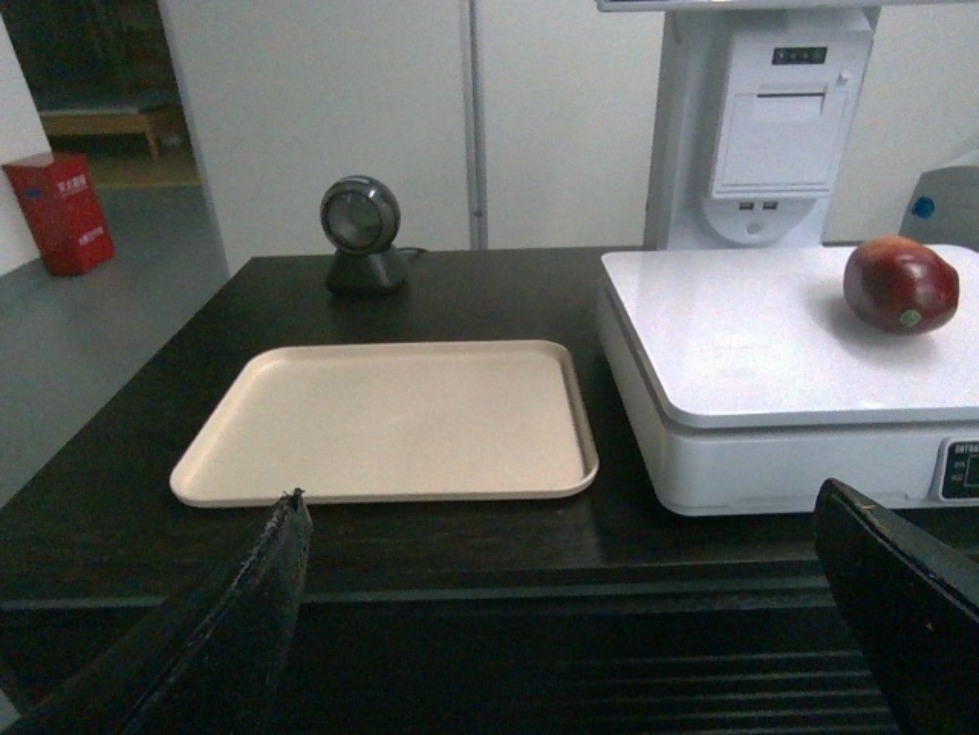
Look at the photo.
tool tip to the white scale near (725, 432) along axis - 21.9 centimeters
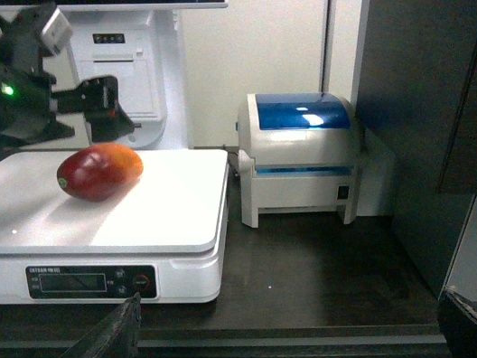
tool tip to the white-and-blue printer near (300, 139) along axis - 40.5 centimeters
